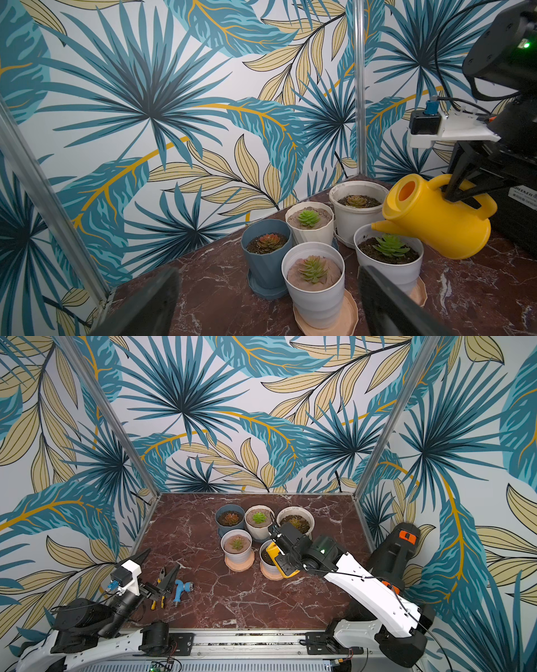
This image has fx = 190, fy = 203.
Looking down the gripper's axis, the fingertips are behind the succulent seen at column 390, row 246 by 22.7 centimetres.
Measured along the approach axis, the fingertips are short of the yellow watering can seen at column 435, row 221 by 17.6 centimetres.
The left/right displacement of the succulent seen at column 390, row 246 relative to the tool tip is 26.4 centimetres right.
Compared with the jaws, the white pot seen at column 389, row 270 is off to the right.
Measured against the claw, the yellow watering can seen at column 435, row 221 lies right.
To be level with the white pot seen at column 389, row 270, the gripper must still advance 17.8 centimetres.
